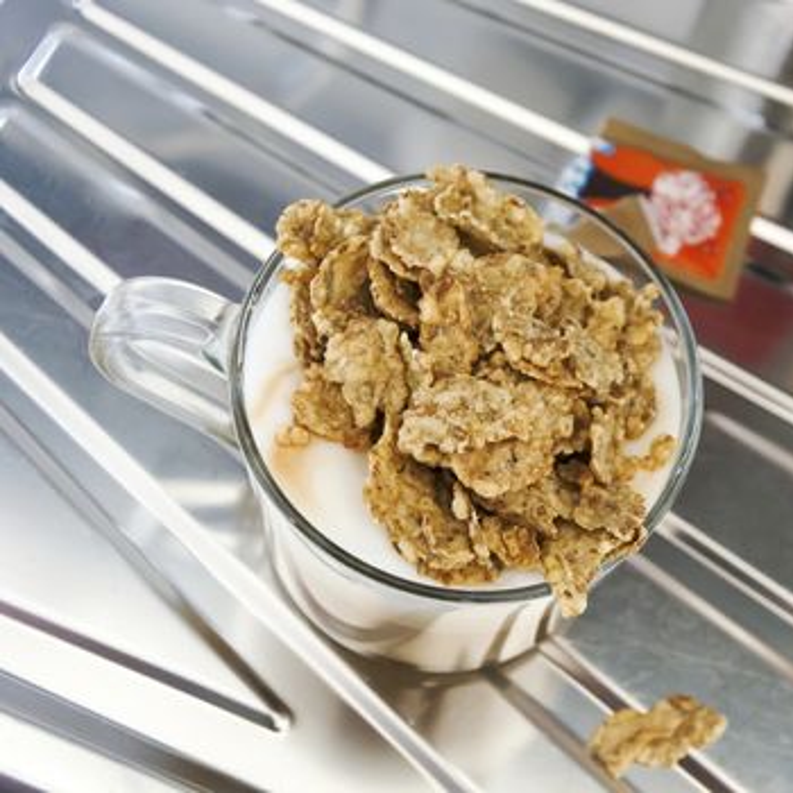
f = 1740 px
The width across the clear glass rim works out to 82 mm.
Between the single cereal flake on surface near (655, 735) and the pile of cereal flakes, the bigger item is the pile of cereal flakes.
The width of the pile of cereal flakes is 52 mm.
